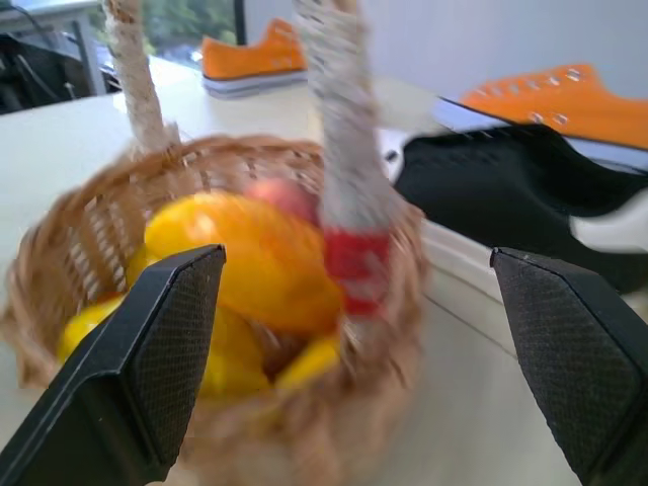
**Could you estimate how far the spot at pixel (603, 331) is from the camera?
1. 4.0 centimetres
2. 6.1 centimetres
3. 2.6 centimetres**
2.

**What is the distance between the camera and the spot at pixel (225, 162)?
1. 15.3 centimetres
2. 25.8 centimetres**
2.

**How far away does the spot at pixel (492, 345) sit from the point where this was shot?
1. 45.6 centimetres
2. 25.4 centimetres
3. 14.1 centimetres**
2.

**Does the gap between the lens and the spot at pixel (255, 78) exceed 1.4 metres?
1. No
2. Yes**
1.

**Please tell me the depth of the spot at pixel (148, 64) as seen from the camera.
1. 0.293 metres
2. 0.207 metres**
2.

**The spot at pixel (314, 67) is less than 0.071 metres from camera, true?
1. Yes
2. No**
2.

